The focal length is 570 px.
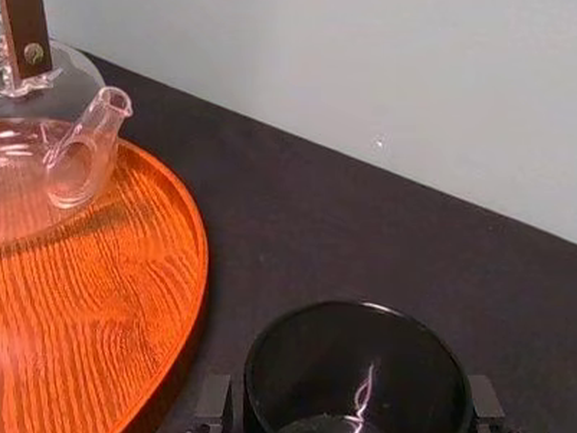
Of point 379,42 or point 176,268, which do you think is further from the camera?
point 379,42

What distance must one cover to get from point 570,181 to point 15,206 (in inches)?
12.02

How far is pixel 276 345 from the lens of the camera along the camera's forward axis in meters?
0.184

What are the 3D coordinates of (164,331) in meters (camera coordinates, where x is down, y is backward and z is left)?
(0.051, -0.251, 0.054)

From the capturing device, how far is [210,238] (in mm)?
320

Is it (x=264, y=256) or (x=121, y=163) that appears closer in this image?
(x=264, y=256)

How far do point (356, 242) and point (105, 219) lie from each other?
14.1cm

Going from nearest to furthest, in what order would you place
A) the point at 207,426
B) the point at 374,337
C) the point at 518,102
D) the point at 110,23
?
1. the point at 207,426
2. the point at 374,337
3. the point at 518,102
4. the point at 110,23

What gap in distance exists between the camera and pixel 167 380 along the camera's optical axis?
220 mm

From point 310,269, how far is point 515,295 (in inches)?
4.31

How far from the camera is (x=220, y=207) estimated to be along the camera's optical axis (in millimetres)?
348

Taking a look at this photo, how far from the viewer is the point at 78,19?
563mm

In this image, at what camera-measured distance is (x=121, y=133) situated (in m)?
0.427

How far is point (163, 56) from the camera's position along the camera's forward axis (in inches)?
20.02

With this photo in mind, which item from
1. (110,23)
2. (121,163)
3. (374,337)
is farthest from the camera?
(110,23)

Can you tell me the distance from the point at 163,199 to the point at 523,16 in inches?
9.17

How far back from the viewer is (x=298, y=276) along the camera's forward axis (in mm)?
295

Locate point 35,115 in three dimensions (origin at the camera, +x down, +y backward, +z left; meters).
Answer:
(-0.047, -0.271, 0.117)

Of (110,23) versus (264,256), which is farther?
(110,23)

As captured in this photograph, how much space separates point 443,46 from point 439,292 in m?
0.159

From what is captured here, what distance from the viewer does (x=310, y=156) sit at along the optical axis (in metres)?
0.413

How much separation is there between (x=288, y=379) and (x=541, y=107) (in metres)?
0.235

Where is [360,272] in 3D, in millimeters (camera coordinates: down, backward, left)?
(30, -300, -39)
